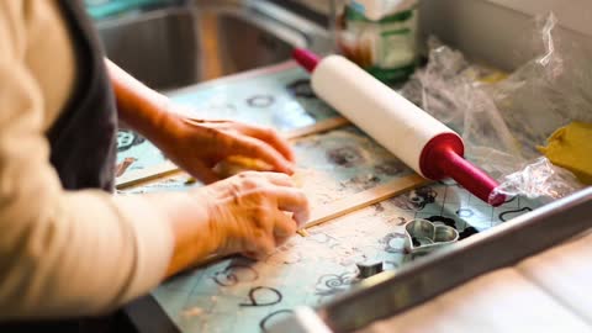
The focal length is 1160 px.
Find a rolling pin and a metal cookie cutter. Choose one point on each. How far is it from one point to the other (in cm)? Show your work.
Rolling pin: at (396, 122), depth: about 150.4 cm
Metal cookie cutter: at (427, 236), depth: about 138.8 cm
Offset across the image: about 14.2 cm
Depth offset = 150.4 - 138.8 = 11.6 cm
Total distance = sqrt(offset across the image^2 + depth offset^2) = sqrt(14.2^2 + 11.6^2) = 18.3 cm
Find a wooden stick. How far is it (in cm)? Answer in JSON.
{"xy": [349, 206], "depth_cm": 143.7}
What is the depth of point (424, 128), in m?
1.466
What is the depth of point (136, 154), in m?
1.574
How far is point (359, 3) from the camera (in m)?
1.678
